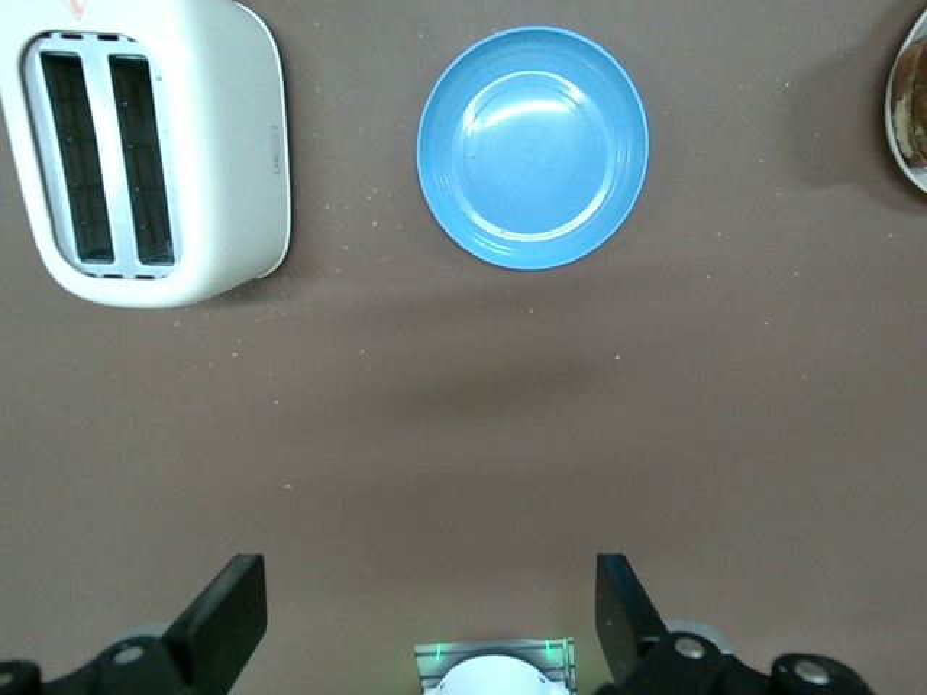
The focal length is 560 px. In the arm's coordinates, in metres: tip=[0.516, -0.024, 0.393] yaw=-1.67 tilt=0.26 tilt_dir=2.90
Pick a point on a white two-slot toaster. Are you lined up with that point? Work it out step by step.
White two-slot toaster: pixel (147, 146)
Where the gripper would land: (473, 276)
Offset right in the image ~ -0.218 m
Offset up in the image ~ 0.122 m
Image right, in the arm's axes = (cos(yaw), sin(yaw)) = (cos(-1.67), sin(-1.67)) = (-0.099, -0.995)
Image up, in the arm's axes = (-sin(yaw), cos(yaw)) = (0.995, -0.099)
Move = offset right * image right + offset up * image up = -0.218 * (-0.099, -0.995) + 0.122 * (0.995, -0.099) = (0.143, 0.205) m
New position = tip + move = (0.516, -0.024) + (0.143, 0.205) = (0.659, 0.181) m
Distance to move = sqrt(0.143**2 + 0.205**2) = 0.250 m
Lined up (within 0.02 m)? 0.250 >= 0.02, so no
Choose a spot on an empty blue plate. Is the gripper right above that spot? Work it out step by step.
Empty blue plate: pixel (533, 146)
Where the gripper would land: (473, 276)
Offset right in the image ~ 0.056 m
Offset up in the image ~ 0.117 m
Image right, in the arm's axes = (cos(yaw), sin(yaw)) = (cos(-1.67), sin(-1.67)) = (-0.099, -0.995)
Image up, in the arm's axes = (-sin(yaw), cos(yaw)) = (0.995, -0.099)
Move = offset right * image right + offset up * image up = 0.056 * (-0.099, -0.995) + 0.117 * (0.995, -0.099) = (0.111, -0.067) m
New position = tip + move = (0.516, -0.024) + (0.111, -0.067) = (0.627, -0.091) m
Distance to move = sqrt(0.111**2 + (-0.067)**2) = 0.130 m
Lined up (within 0.02 m)? 0.130 >= 0.02, so no
